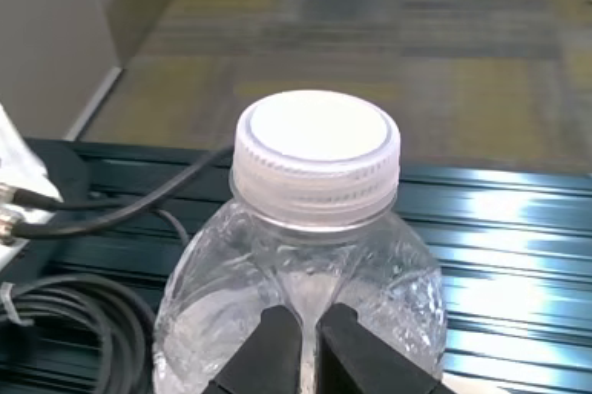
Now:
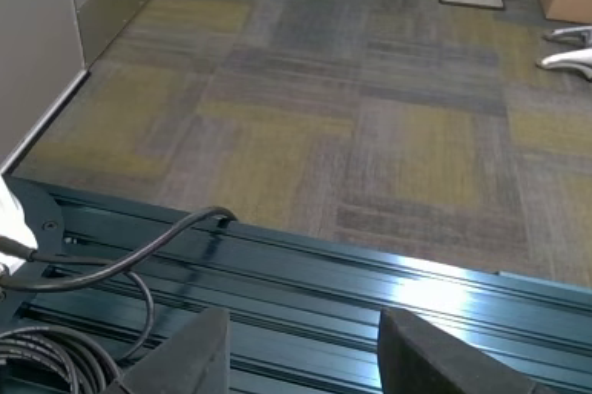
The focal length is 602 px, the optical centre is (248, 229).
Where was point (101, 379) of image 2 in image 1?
[139, 329]
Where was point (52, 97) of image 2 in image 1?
[89, 96]
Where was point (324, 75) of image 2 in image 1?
[361, 42]
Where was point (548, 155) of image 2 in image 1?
out of view
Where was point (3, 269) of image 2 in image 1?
[19, 217]
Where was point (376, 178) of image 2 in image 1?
[428, 138]
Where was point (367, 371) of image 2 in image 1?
[446, 296]
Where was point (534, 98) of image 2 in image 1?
[591, 37]
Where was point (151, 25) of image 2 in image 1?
[179, 15]
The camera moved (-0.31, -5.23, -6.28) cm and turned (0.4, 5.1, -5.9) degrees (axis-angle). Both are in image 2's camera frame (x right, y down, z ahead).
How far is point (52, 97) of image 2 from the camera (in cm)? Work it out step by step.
Match in image 1: (89, 96)
Lens distortion: small
Without the rotation = (89, 96) rotated by (-0.4, -5.1, 5.9) degrees = (45, 78)
Shift in y = 78 − 97 = -19 px
Pixels from centre = 78 − 229 = -151 px
Depth = (focal length × move down − pixels from centre × move ahead) / shift = (602 × (-5.23) − (-151) × (-6.28)) / (-19) = (-3148.46 − 948.28) / (-19) = -4096.74 / (-19) = 215.6 cm
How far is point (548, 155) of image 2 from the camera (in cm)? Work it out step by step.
Match in image 1: out of view, so can't triangulate
Depth ≈ 209.5 cm
